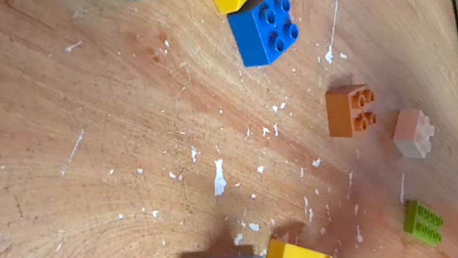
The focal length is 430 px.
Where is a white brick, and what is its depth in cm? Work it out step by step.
Position in the image: (414, 132)
Endpoints: (408, 158), (419, 110)
Span in pixels = sqrt((419 - 408)**2 + (158 - 110)**2) = 49 px
True span ~ 4.3 cm
Distance from the camera = focal length * true span / span in pixels = 430 * 4.3 / 49 = 37.7 cm
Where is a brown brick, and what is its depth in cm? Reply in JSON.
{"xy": [350, 110], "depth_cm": 31.2}
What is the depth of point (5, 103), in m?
0.170
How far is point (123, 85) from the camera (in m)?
0.206
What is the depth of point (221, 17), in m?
0.250
